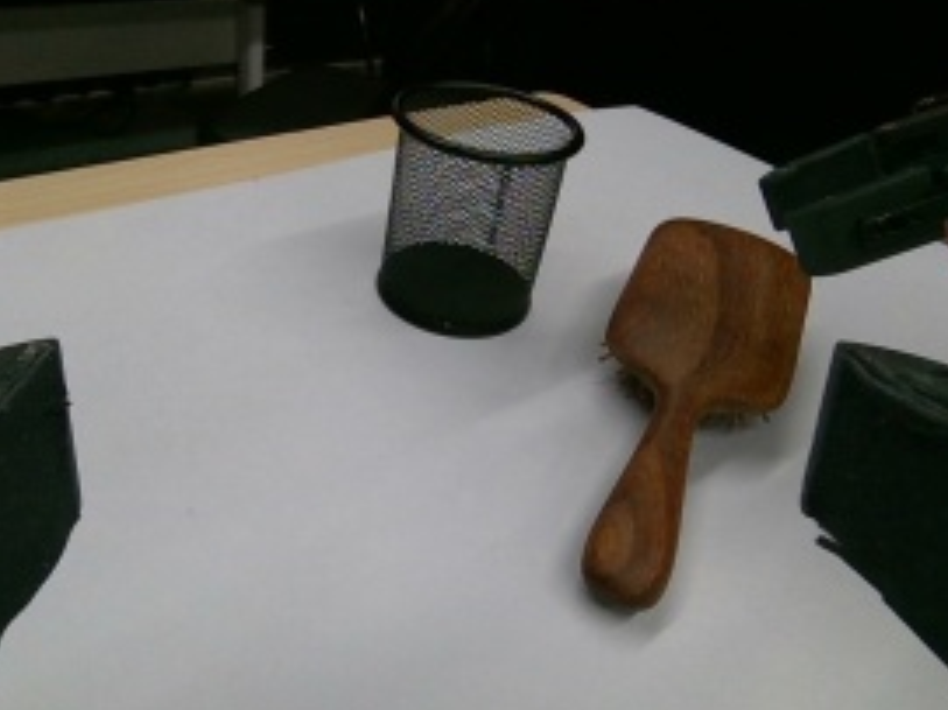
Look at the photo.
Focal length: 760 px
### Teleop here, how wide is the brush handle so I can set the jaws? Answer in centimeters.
2.4 cm

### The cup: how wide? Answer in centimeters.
7.7 cm

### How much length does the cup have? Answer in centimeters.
12.5 cm

